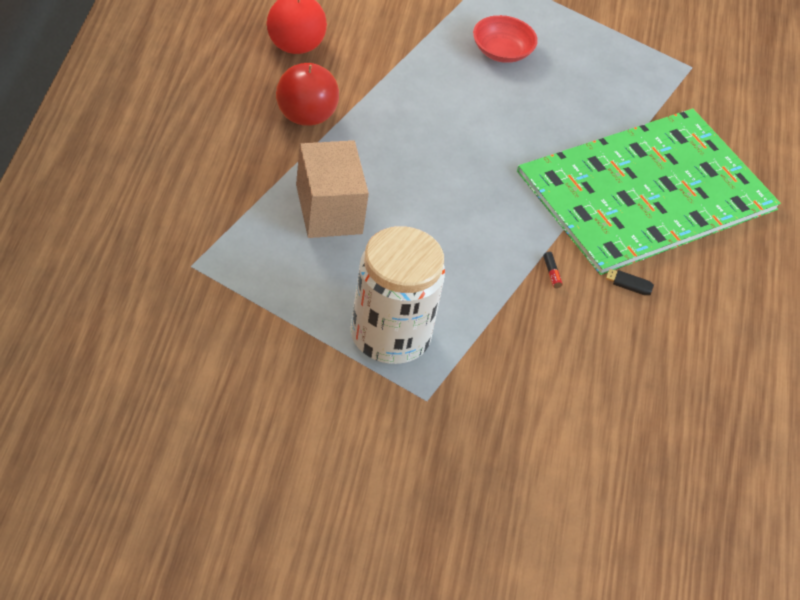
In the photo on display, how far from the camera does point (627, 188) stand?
5.629 feet

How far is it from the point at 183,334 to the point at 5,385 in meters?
0.18

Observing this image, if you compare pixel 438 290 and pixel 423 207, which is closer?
pixel 438 290

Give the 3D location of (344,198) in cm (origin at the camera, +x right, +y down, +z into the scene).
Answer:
(-5.8, -10.6, 158.7)

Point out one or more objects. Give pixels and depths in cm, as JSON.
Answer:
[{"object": "plug", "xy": [630, 282], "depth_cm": 162.5}, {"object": "box", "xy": [331, 189], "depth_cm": 158.5}]

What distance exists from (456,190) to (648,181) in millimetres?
221

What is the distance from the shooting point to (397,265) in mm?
1447

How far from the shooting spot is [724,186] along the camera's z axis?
1.74 m

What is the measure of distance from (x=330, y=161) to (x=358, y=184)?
4.3 cm

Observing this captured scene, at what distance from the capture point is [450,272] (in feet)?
5.30

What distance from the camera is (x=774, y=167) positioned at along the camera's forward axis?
178.4 centimetres

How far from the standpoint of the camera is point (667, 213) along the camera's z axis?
169.7 centimetres

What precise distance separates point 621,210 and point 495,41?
30.6cm

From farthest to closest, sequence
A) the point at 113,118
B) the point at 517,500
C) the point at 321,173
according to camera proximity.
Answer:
the point at 113,118 > the point at 321,173 > the point at 517,500

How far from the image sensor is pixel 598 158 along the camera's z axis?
174.2 centimetres

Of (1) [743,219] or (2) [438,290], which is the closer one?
(2) [438,290]

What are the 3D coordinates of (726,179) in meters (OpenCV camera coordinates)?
(0.373, -0.138, 1.744)

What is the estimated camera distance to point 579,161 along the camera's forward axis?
173.5 centimetres
